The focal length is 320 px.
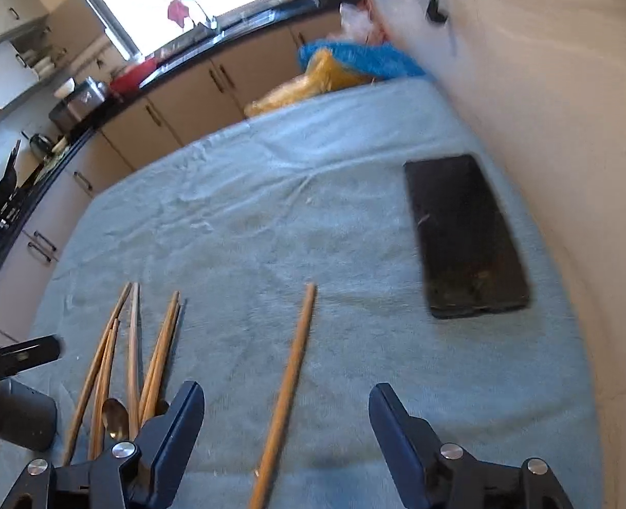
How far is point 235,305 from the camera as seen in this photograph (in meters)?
0.254

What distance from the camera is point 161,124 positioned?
1.373 m

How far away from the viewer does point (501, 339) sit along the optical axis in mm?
170

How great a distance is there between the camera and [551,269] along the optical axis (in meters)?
0.184

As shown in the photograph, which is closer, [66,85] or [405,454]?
[405,454]

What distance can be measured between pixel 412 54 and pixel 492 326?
858 mm

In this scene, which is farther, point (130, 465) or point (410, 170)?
point (410, 170)

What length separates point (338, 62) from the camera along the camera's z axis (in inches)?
27.68

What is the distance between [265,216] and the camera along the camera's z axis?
1.025ft

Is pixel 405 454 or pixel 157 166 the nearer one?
pixel 405 454

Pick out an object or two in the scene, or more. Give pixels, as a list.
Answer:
- white wall [600, 155]

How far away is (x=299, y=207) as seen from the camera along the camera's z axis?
30.5 centimetres

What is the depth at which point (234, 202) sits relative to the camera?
34.8cm

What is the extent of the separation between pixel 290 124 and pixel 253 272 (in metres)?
0.263

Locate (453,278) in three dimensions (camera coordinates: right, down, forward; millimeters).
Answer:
(97, 14, 202)

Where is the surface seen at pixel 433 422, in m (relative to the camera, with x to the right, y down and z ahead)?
(0.072, 0.093, 0.153)

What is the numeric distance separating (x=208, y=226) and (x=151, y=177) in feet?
0.853

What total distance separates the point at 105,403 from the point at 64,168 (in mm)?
1389
